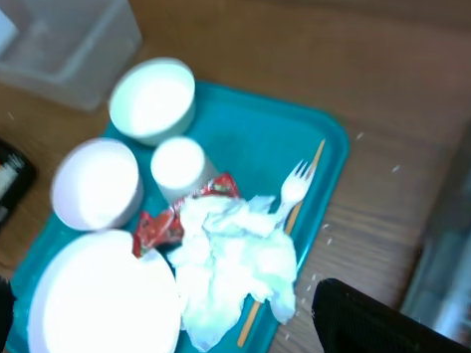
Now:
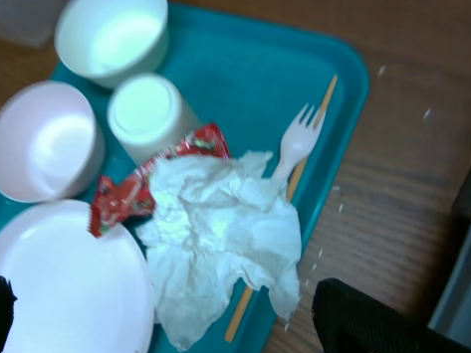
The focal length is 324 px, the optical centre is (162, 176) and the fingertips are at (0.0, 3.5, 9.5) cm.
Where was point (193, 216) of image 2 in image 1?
[212, 242]
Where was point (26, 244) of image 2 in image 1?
[78, 263]
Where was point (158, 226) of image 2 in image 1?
[186, 249]
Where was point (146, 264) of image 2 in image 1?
[175, 281]
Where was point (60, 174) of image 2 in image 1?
[108, 210]
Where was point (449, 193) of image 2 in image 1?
[414, 230]
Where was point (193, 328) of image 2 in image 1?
[212, 334]
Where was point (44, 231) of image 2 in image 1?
[94, 253]
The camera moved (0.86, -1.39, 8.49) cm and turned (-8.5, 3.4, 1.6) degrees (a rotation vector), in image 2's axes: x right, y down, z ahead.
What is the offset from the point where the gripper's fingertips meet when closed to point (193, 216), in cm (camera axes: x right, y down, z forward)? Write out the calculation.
Match in image 1: (212, 242)
Lens distortion: small
Corrected for the turn = (212, 242) rotated by (8.5, -3.4, -1.6) degrees = (193, 192)
Parallax in y = 192 - 216 = -24 px
Pixels from centre = 192 - 176 = 16 px
Depth = (focal length * move down - pixels from centre * move ahead) / parallax = (324 * (-1.39) - 16 * 8.49) / (-24) = (-450.36 - 135.84) / (-24) = -586.2 / (-24) = 24.4 cm
Right of the camera = (x - centre x) * depth / focal length = (193 - 162) * 24.4 / 324 = 2.3 cm
Down from the camera = (y - centre y) * depth / focal length = (216 - 176) * 24.4 / 324 = 3.0 cm
From the fingertips = (right, down, depth) - fingertips = (2.3, 3.0, 24.4) - (0.0, 3.5, 9.5) = (2.3, -0.5, 14.9) cm
If I closed now, would that point be between the fingertips? no
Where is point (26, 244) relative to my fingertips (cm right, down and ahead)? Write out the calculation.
Match in image 1: (78, 263)
Lens distortion: small
Corrected for the turn = (78, 263) rotated by (8.5, -3.4, -1.6) degrees = (62, 217)
Parallax in x = 62 - 26 = 36 px
Pixels from centre = 62 - 162 = -100 px
Depth = (focal length * move right - pixels from centre * move ahead) / parallax = (324 * 0.86 - (-100) * 8.49) / 36 = (278.64 - (-849)) / 36 = 1127.64 / 36 = 31.3 cm
Right of the camera = (x - centre x) * depth / focal length = (26 - 162) * 31.3 / 324 = -13.1 cm
Down from the camera = (y - centre y) * depth / focal length = (244 - 176) * 31.3 / 324 = 6.6 cm
From the fingertips = (right, down, depth) - fingertips = (-13.1, 6.6, 31.3) - (0.0, 3.5, 9.5) = (-13.1, 3.1, 21.8) cm
If I closed now, would that point be between the fingertips? no
